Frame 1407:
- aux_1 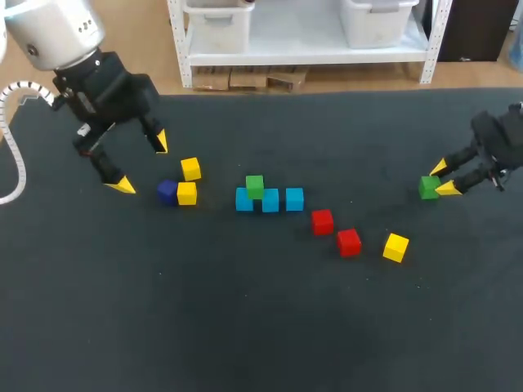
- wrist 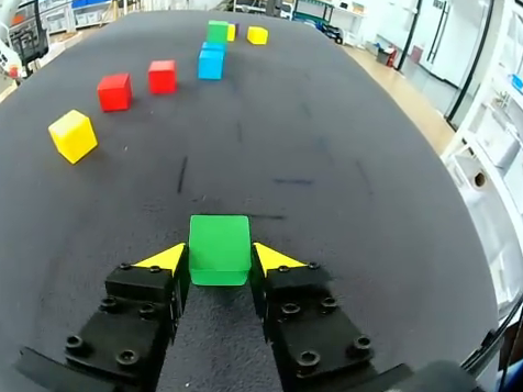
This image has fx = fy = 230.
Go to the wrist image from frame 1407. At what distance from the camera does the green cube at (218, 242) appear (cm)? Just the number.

10.7

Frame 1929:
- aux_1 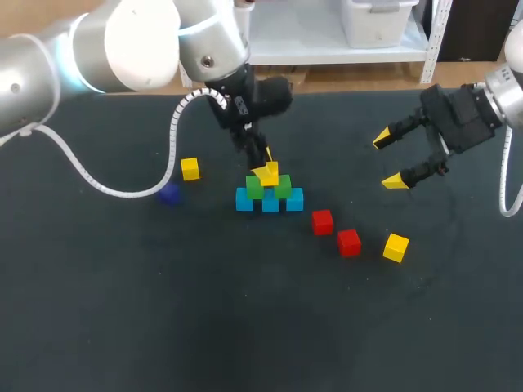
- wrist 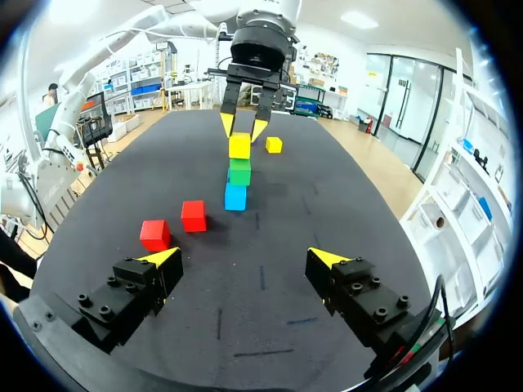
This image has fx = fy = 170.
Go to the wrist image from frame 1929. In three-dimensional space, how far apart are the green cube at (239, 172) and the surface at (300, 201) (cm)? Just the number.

11.6

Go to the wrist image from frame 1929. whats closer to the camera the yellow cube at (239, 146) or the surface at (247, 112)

yellow cube at (239, 146)

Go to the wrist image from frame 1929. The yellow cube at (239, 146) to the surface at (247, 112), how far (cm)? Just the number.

51.7

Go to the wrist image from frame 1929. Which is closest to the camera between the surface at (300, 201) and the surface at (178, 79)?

surface at (300, 201)

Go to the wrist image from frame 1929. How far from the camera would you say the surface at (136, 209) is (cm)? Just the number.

24.1

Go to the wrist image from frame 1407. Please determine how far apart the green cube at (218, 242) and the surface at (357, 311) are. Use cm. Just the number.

10.2

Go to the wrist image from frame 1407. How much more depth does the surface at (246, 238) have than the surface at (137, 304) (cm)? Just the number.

4.8

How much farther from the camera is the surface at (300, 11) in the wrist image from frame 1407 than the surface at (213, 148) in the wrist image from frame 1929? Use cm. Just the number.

271.8

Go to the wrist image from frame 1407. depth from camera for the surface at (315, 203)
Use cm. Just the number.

17.5

